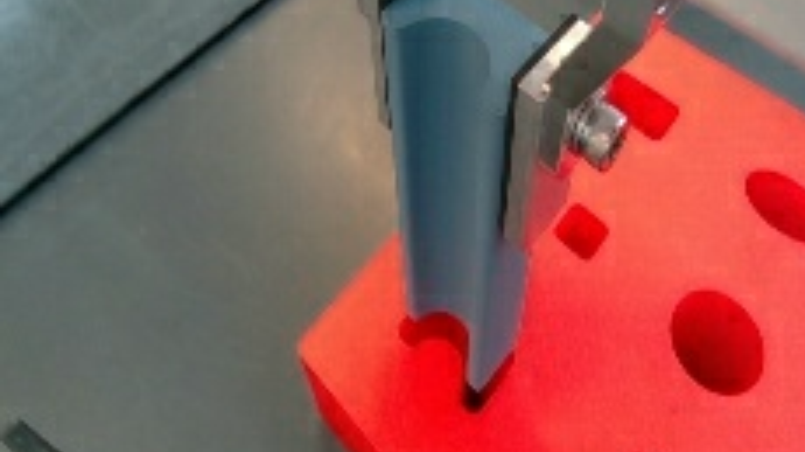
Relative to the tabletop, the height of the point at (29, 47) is 0.038 m.
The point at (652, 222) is 0.049 m above the tabletop.
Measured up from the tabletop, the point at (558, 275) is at 0.049 m.
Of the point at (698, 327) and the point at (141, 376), the point at (141, 376) is lower.
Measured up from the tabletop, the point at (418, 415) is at 0.049 m.
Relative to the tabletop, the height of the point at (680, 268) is 0.048 m.
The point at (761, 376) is 0.049 m above the tabletop.
